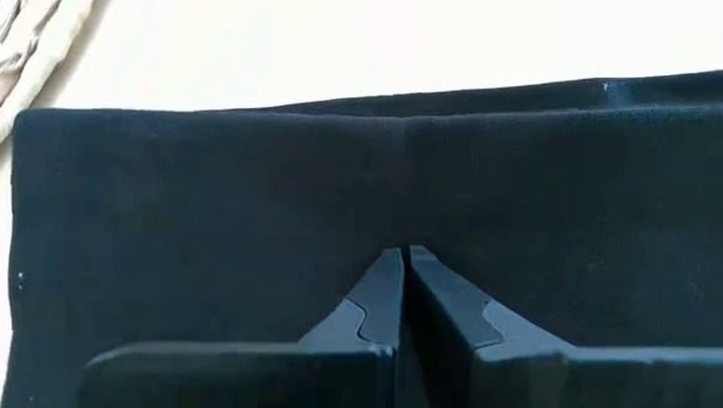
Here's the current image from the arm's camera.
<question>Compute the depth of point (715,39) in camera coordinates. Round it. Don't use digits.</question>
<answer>Ten centimetres</answer>
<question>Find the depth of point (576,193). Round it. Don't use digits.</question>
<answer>Ten centimetres</answer>
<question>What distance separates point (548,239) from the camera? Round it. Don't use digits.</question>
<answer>Eleven centimetres</answer>
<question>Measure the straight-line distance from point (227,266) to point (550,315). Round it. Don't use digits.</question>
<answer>Nine centimetres</answer>
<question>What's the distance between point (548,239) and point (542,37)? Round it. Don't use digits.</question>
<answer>Five centimetres</answer>
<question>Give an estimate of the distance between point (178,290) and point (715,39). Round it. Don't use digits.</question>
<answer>Sixteen centimetres</answer>
